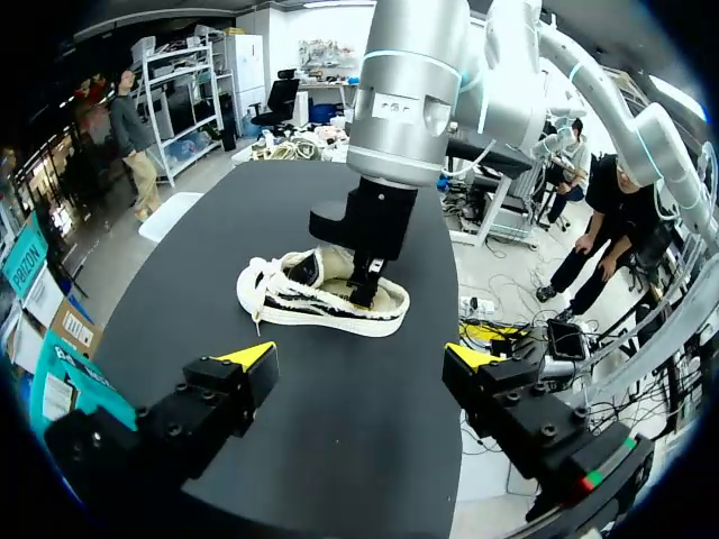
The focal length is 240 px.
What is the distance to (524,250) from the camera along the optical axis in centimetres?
165.5

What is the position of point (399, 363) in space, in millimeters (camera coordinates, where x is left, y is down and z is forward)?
(-52, 139, 308)

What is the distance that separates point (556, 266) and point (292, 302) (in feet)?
7.23

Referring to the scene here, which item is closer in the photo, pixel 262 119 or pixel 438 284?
pixel 438 284

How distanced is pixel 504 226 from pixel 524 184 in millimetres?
400

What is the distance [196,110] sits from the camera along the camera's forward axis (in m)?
2.09

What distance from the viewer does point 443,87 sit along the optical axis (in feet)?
0.49

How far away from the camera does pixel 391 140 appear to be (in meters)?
0.18

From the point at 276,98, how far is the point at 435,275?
3.48 m

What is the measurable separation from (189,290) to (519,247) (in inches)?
83.54

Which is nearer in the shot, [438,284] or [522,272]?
[438,284]

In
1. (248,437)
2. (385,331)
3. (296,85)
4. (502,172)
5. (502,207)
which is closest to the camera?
(248,437)

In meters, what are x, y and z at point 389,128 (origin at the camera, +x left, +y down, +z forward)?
(-0.022, -0.111, 0.171)

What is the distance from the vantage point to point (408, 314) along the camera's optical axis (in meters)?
0.36

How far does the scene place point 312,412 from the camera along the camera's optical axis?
25.4cm

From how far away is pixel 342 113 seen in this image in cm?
365.6

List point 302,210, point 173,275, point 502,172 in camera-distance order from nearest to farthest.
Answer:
point 173,275 → point 302,210 → point 502,172

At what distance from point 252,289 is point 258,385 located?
0.882ft

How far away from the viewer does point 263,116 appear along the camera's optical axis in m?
2.61

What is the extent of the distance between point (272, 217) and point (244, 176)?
27.9 cm

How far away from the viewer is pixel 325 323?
1.114 ft

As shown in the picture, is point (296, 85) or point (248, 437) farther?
point (296, 85)

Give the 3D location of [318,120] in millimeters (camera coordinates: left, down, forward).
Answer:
(779, -2585, 3673)
